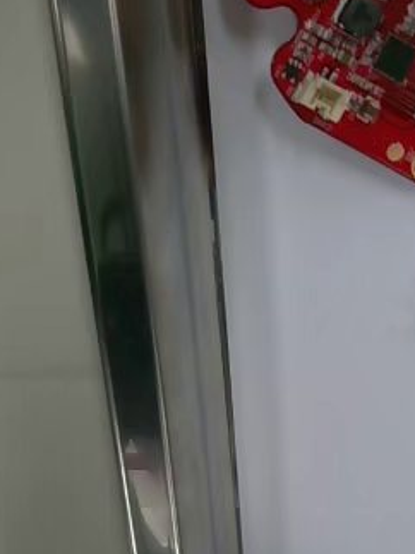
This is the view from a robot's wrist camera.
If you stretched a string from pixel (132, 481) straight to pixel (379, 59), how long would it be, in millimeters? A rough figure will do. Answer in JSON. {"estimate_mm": 92}
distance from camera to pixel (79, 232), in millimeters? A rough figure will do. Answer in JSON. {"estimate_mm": 152}
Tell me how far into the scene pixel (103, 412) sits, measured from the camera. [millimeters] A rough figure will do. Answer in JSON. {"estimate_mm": 163}
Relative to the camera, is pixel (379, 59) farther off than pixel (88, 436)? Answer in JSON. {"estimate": false}
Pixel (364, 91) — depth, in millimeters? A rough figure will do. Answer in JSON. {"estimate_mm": 130}
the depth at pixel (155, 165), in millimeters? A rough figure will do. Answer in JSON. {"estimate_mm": 123}
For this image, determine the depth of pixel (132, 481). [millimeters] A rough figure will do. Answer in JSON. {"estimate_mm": 131}
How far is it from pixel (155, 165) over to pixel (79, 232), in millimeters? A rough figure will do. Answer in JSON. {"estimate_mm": 36}
